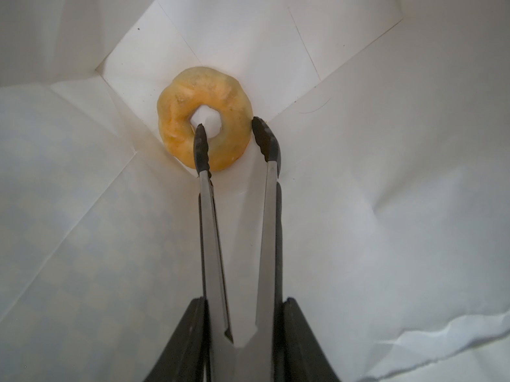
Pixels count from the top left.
Measured against the claw, the doughnut lies left.
Moving straight along its axis, the tool tip reaches the level of the doughnut after 0.133 metres.
From the wrist cam's viewpoint, getting the tool on the doughnut means going up.
